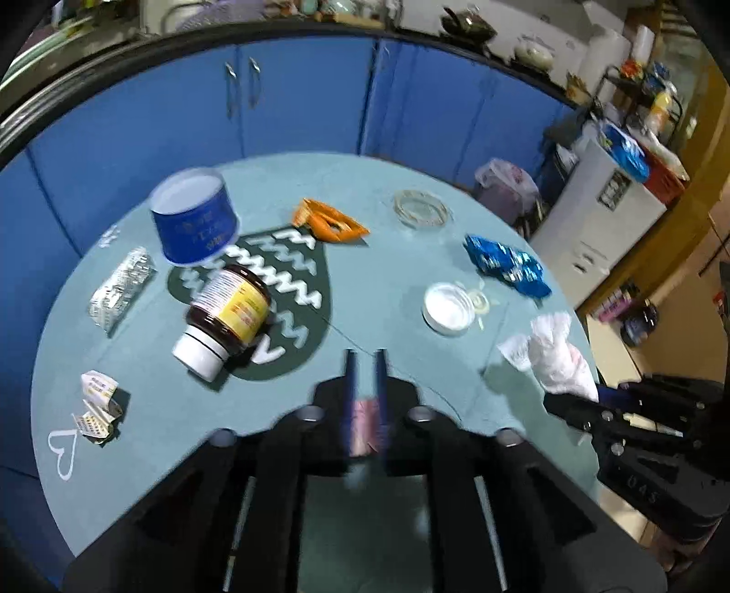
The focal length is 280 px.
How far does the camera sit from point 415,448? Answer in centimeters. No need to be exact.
7
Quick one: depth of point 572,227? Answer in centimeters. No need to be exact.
76
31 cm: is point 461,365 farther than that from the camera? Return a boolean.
False
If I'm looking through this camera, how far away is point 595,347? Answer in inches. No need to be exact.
36
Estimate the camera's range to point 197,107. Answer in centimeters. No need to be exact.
31
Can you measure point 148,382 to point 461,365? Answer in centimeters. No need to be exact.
22
